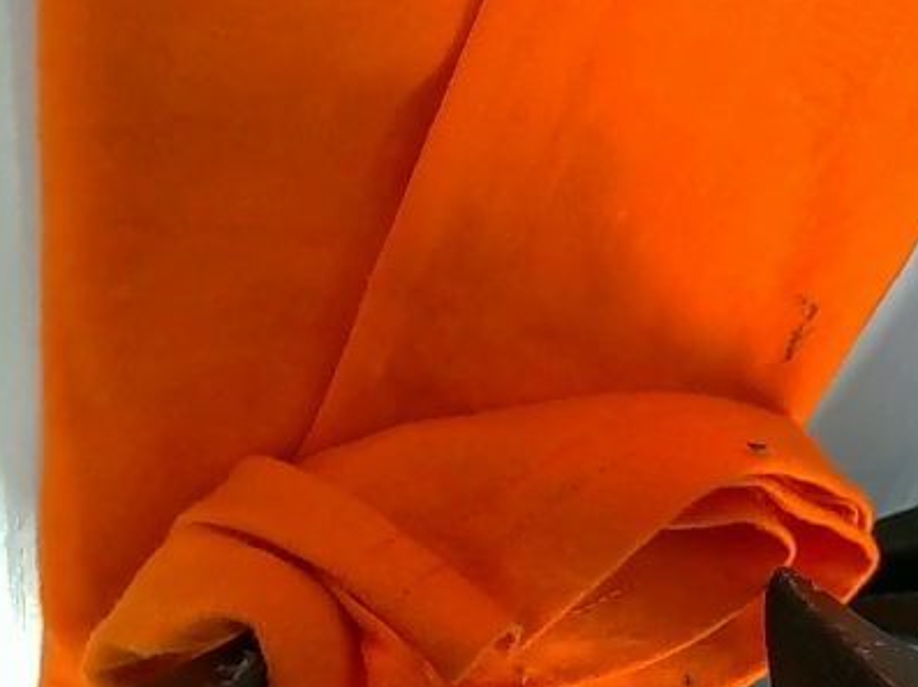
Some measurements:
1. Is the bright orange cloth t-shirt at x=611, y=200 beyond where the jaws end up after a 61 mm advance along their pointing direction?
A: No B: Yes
A
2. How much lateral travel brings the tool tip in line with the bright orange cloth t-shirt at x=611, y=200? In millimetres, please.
9 mm to the right
